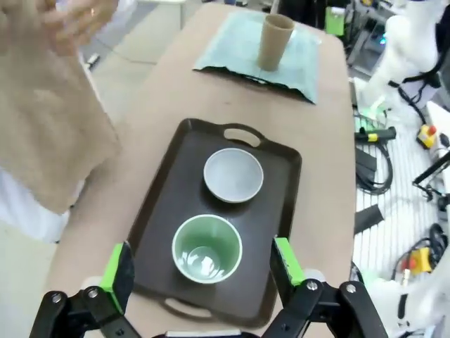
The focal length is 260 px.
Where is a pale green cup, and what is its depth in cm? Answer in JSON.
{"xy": [207, 248], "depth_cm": 45.7}
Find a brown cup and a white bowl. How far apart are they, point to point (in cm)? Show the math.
Brown cup: at (276, 40), depth ≈ 59.6 cm
White bowl: at (233, 174), depth ≈ 52.5 cm
Gap in the image plane ≈ 37.0 cm
Depth gap = 59.6 - 52.5 = 7.1 cm
Straight-line distance = √(gap in the image plane² + depth gap²) = √(37.0² + 7.1²) = 37.7 cm
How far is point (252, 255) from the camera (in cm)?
47.0
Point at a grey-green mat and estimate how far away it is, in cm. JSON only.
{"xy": [246, 42], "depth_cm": 77.1}
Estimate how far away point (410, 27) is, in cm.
55.4
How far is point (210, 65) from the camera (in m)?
0.66
